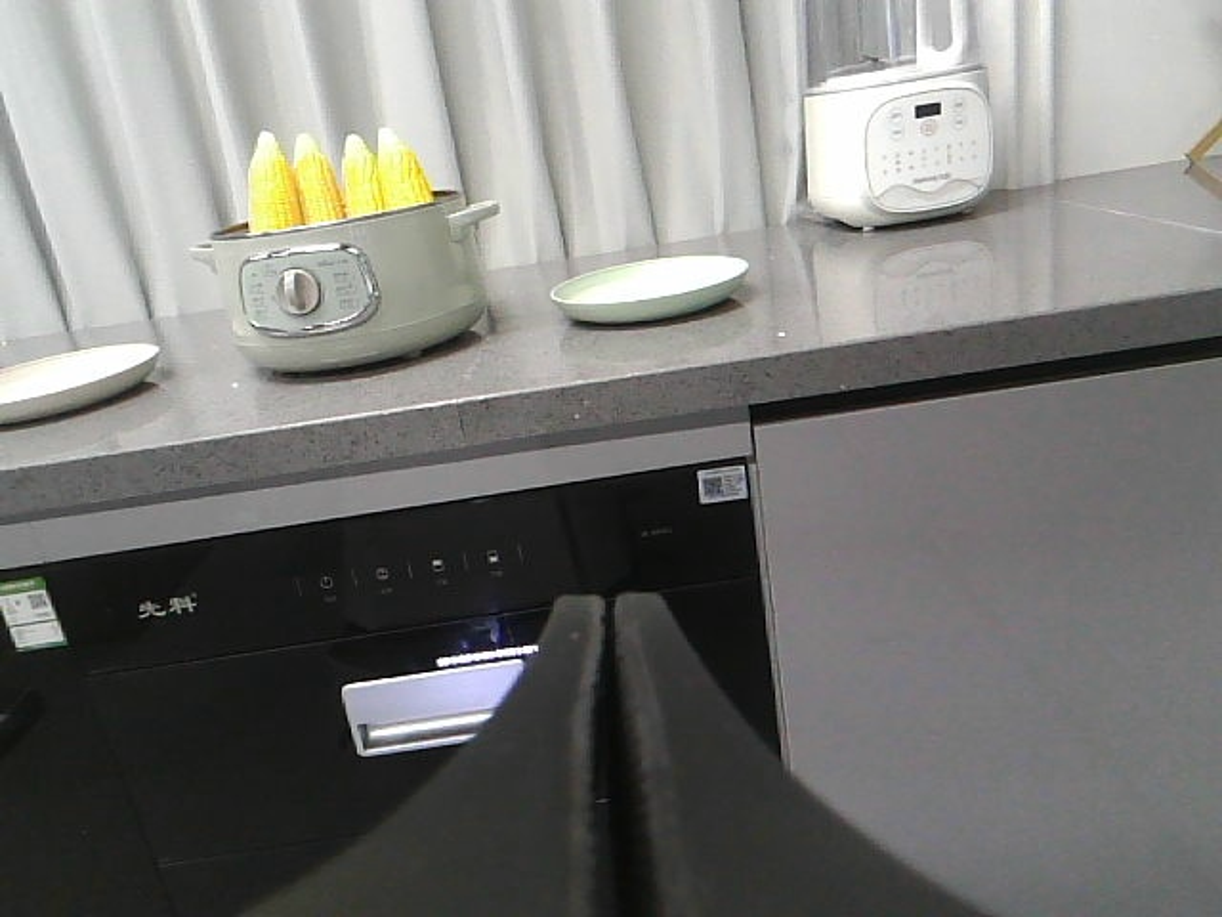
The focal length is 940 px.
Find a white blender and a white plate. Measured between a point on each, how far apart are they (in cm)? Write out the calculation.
White blender: at (898, 104), depth ≈ 108.5 cm
White plate: at (673, 277), depth ≈ 101.2 cm
Difference in the image plane ≈ 33.5 cm
Depth difference = 108.5 − 101.2 = 7.3 cm
Straight-line distance = √(difference in the image plane² + depth difference²) = √(33.5² + 7.3²) = 34.3 cm
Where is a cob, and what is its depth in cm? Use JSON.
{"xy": [273, 201], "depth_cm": 93.8}
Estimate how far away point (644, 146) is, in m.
1.31
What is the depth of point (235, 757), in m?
0.86
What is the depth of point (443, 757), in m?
0.87
